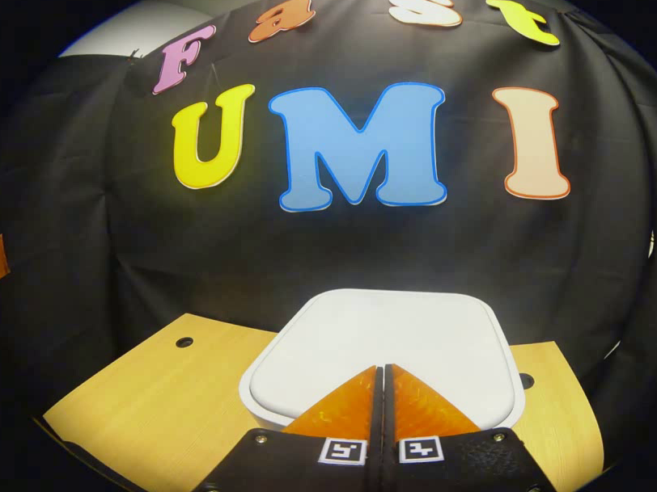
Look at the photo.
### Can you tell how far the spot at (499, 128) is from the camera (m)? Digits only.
0.375

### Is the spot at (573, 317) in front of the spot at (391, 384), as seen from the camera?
nope

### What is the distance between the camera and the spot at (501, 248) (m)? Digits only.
0.440

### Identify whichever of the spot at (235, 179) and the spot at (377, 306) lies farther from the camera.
spot at (235, 179)

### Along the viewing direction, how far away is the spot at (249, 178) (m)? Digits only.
0.555

